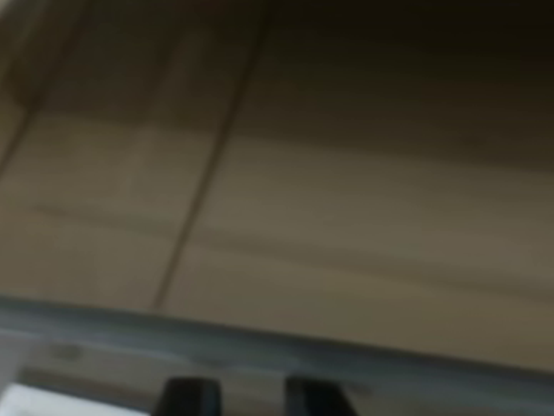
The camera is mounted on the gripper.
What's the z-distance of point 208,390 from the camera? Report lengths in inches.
about 4.4 in

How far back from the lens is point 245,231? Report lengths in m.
about 0.224 m

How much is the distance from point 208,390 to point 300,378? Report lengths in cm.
about 1.2 cm

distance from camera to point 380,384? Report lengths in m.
about 0.110 m

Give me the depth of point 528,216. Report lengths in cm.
about 21.0 cm

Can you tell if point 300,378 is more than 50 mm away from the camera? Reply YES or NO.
YES

